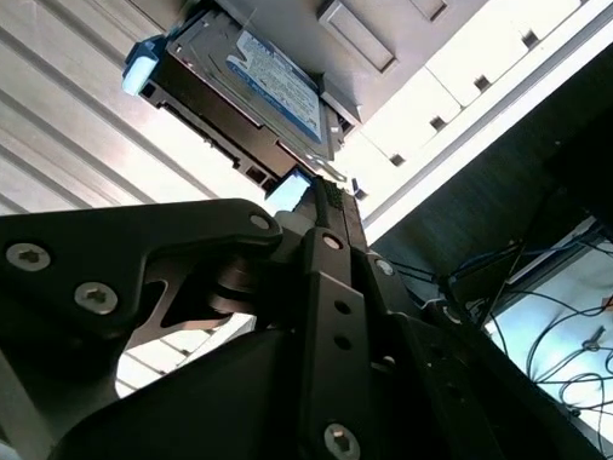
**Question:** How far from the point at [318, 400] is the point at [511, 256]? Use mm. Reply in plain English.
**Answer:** Roughly 1330 mm.

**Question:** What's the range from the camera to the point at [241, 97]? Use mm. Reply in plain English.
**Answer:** I'd say 195 mm.

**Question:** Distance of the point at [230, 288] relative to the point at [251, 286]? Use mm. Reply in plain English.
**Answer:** About 5 mm.

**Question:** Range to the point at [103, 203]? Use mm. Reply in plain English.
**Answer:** Its depth is about 382 mm.

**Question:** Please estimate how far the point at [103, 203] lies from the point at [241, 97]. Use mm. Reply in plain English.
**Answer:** 234 mm

